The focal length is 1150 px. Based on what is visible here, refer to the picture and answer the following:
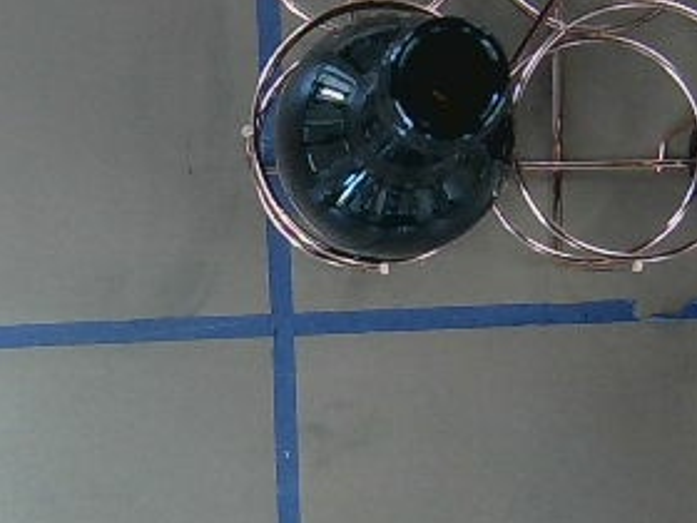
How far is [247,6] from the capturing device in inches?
19.71

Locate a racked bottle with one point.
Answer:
(389, 135)

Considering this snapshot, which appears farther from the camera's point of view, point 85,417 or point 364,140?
point 85,417

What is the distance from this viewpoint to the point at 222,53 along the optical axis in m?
0.500

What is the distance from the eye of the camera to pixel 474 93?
0.815 ft

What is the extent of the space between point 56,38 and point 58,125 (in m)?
0.036

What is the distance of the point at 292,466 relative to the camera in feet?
1.640

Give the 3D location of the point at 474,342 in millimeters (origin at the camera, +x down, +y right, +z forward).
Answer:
(35, 55, 505)

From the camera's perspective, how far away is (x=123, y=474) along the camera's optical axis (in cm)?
49.6

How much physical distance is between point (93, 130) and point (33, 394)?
11.7 cm

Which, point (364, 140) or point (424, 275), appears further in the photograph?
point (424, 275)

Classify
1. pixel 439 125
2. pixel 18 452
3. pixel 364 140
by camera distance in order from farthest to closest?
pixel 18 452 > pixel 364 140 > pixel 439 125

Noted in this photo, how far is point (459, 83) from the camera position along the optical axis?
0.248m

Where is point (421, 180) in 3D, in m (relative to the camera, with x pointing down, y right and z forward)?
(-0.022, 0.020, 0.324)

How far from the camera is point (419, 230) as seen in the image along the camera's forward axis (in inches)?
13.35

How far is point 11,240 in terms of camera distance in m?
0.494

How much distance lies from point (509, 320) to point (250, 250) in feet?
0.383

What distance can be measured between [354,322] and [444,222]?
0.550 ft
